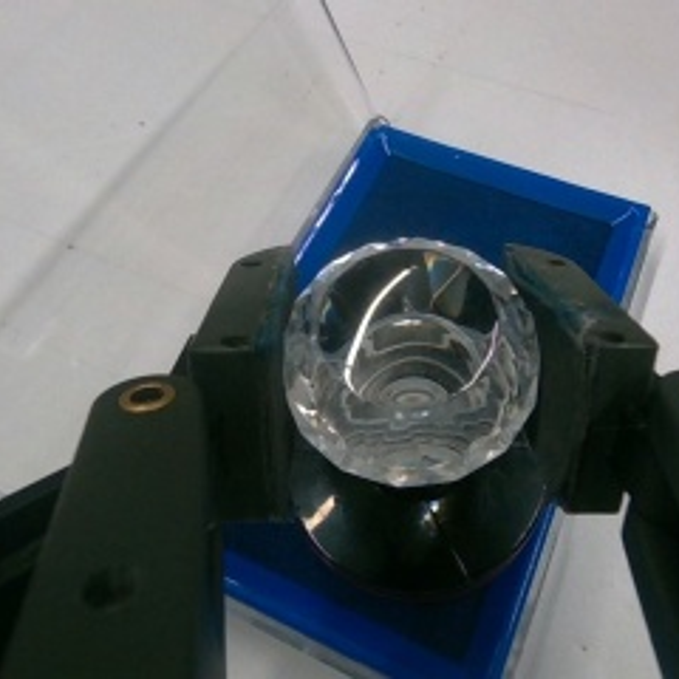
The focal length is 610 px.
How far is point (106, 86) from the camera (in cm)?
21.9
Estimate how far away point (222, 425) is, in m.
0.083
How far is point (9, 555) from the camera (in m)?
0.068
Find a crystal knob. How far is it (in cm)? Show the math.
Position in the image: (411, 346)
Edges: (411, 239), (411, 485)
Span in the image = 485 - 239 = 246 px
Real span ≈ 4.0 cm
Distance from the camera = focal length · real span / span in the image = 610 · 4.0 / 246 = 9.9 cm
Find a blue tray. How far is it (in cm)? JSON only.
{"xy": [414, 188], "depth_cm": 17.2}
